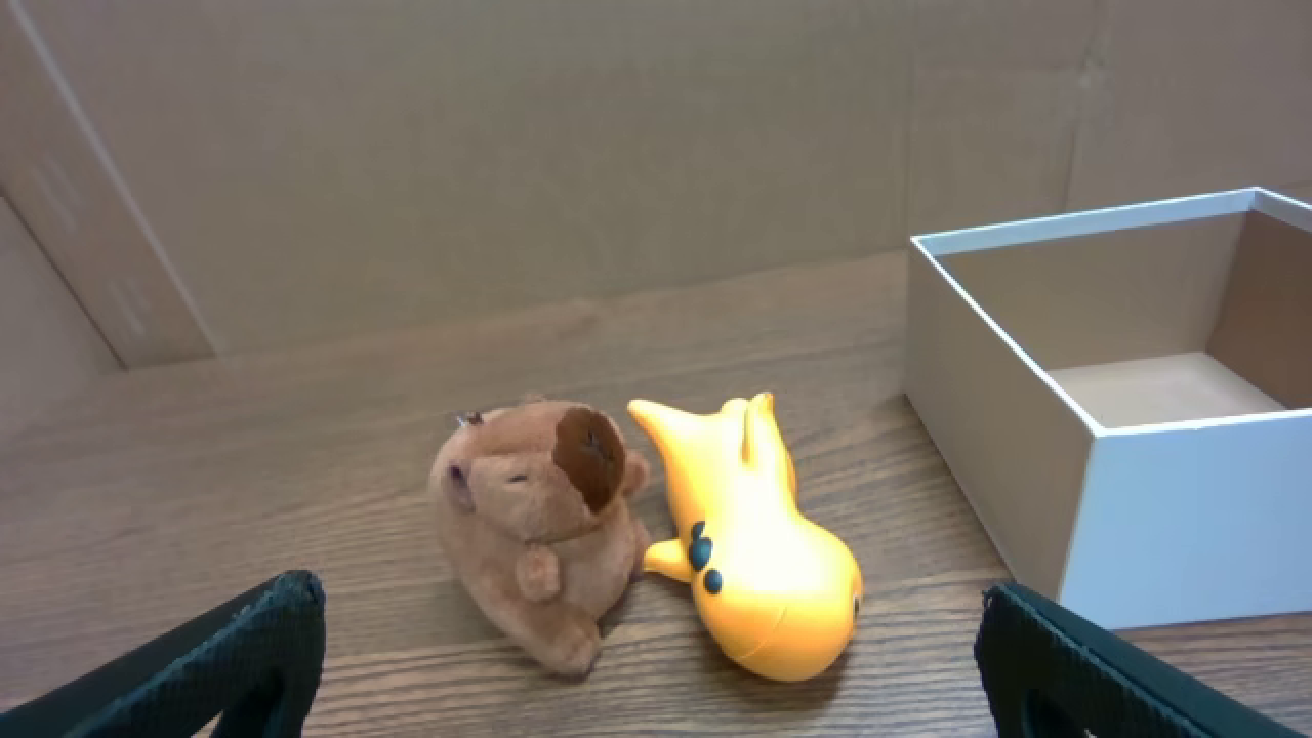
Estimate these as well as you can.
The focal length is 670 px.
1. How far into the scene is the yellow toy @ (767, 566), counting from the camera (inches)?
9 in.
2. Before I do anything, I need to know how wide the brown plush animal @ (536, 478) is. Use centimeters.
10 cm.
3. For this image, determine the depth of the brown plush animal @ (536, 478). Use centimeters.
25 cm.
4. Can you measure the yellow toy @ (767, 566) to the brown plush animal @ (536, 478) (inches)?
4 in.
